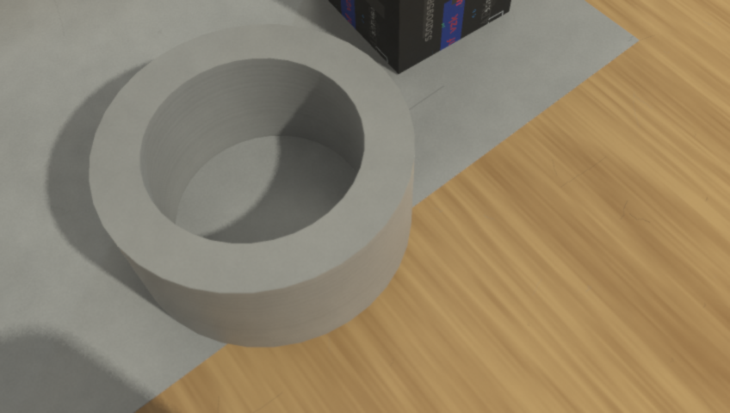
<question>What is the depth value of the spot at x=88, y=121?</question>
<answer>12.4 in</answer>
<question>How far away from the viewer does the spot at x=394, y=109 sit?</question>
<answer>9.9 in</answer>
<question>How far away from the viewer does the spot at x=360, y=99 sit?</question>
<answer>10.1 in</answer>
